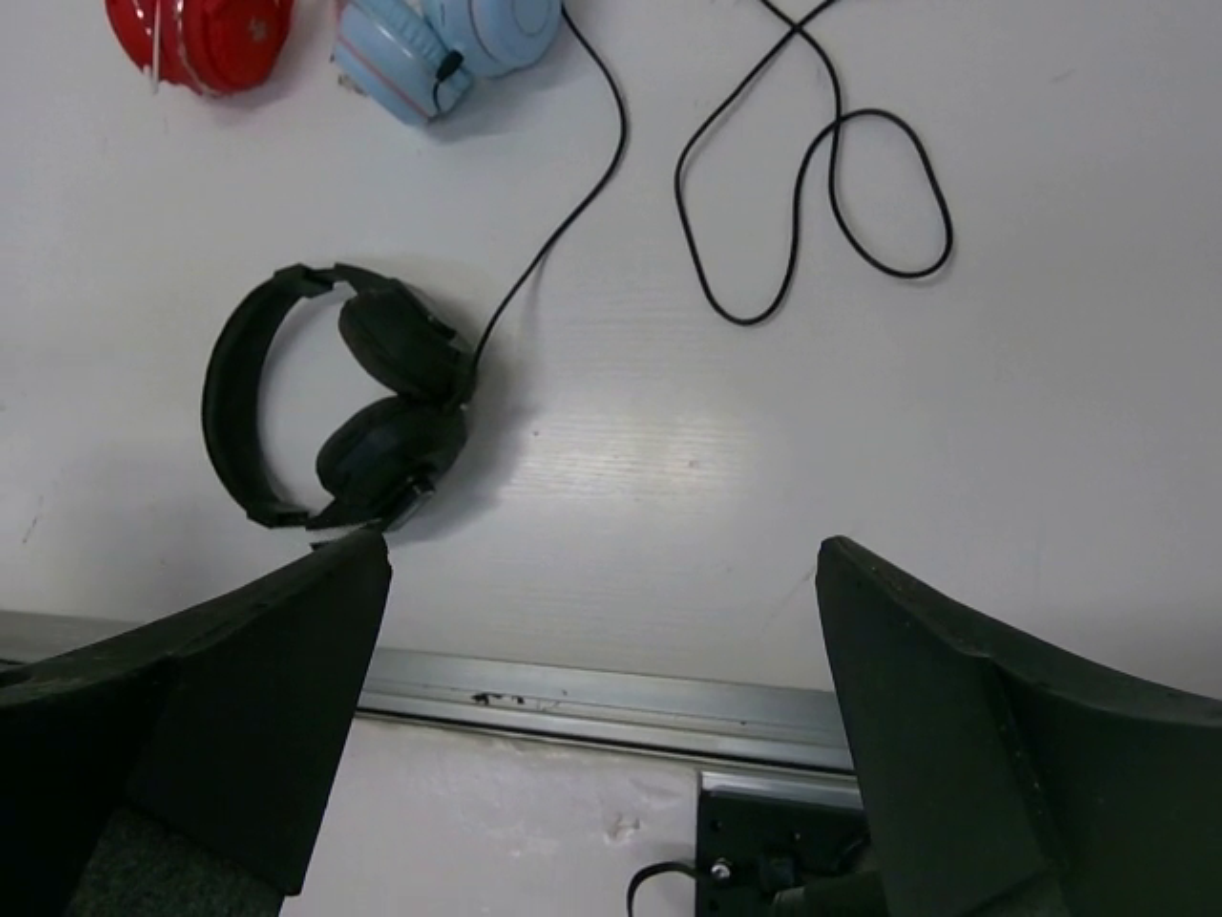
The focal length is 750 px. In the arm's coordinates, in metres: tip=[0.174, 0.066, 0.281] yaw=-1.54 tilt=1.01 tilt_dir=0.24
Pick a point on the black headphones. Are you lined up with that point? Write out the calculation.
Black headphones: pixel (384, 459)
Where the gripper would land if it went straight down: (785, 540)
Error right in the picture ≈ -0.207 m
Error up in the picture ≈ 0.044 m
Picture right, in the arm's axes = (cos(yaw), sin(yaw)) = (cos(-1.54), sin(-1.54)) = (0.031, -1.000)
Picture up, in the arm's axes = (-sin(yaw), cos(yaw)) = (1.000, 0.031)
Move = error right × picture right + error up × picture up = -0.207 × (0.031, -1.000) + 0.044 × (1.000, 0.031) = (0.038, 0.208) m
Target = tip + move = (0.174, 0.066) + (0.038, 0.208) = (0.212, 0.274) m
Length of the move = √(0.038² + 0.208²) = 0.211 m
Lined up (within 0.02 m)? 0.211 ≥ 0.02, so no
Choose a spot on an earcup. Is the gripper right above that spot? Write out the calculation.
Earcup: pixel (499, 37)
Where the gripper would land if it went straight down: (785, 540)
Error right in the picture ≈ -0.147 m
Error up in the picture ≈ 0.288 m
Picture right, in the arm's axes = (cos(yaw), sin(yaw)) = (cos(-1.54), sin(-1.54)) = (0.031, -1.000)
Picture up, in the arm's axes = (-sin(yaw), cos(yaw)) = (1.000, 0.031)
Move = error right × picture right + error up × picture up = -0.147 × (0.031, -1.000) + 0.288 × (1.000, 0.031) = (0.283, 0.156) m
Target = tip + move = (0.174, 0.066) + (0.283, 0.156) = (0.457, 0.222) m
Length of the move = √(0.283² + 0.156²) = 0.323 m
Lined up (within 0.02 m)? 0.323 ≥ 0.02, so no
